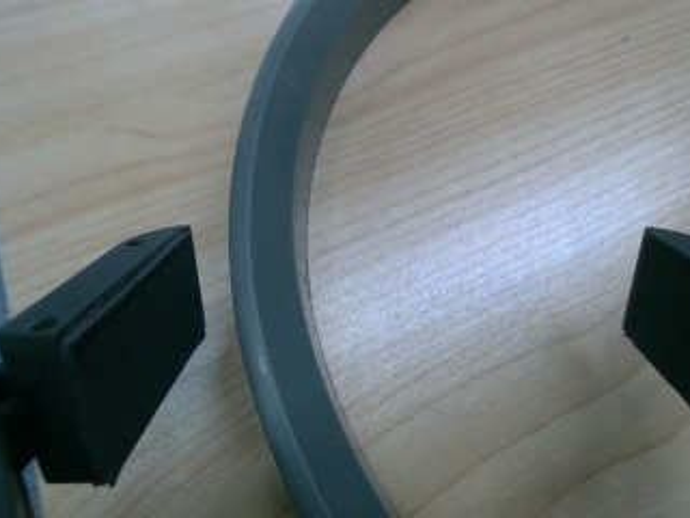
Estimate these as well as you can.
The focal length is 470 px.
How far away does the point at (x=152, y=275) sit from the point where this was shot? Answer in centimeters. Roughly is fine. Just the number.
8
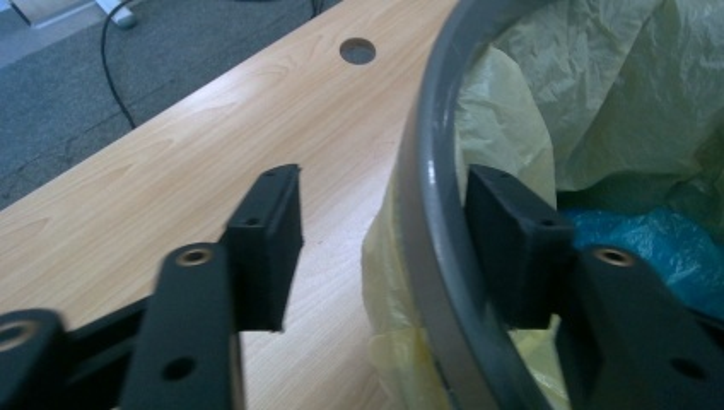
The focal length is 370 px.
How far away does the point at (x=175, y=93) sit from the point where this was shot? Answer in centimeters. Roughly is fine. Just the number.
124
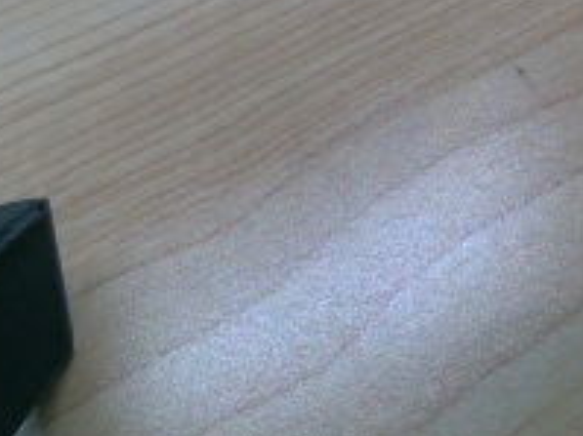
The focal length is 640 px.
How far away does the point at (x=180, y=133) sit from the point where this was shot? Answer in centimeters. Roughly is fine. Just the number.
11
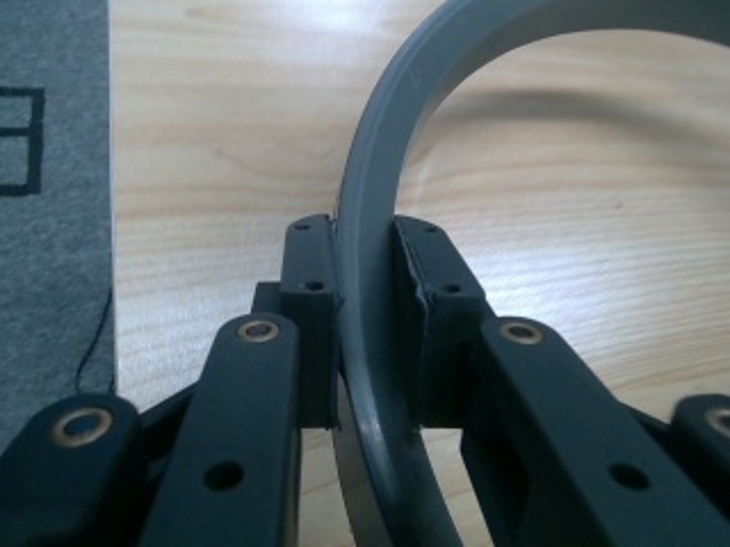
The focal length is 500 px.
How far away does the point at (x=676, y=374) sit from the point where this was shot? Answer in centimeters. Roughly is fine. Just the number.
18
